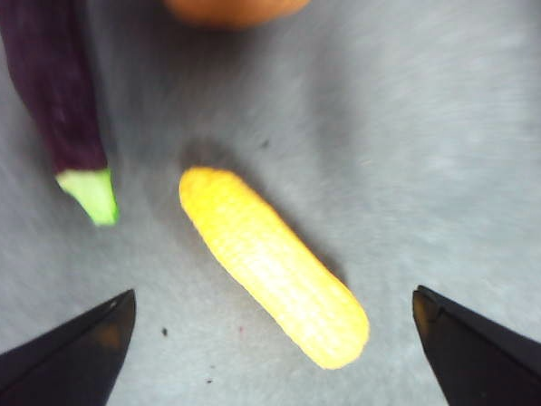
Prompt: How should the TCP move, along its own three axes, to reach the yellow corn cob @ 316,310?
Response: Right 2.1cm / down 4.6cm / forward 6.5cm

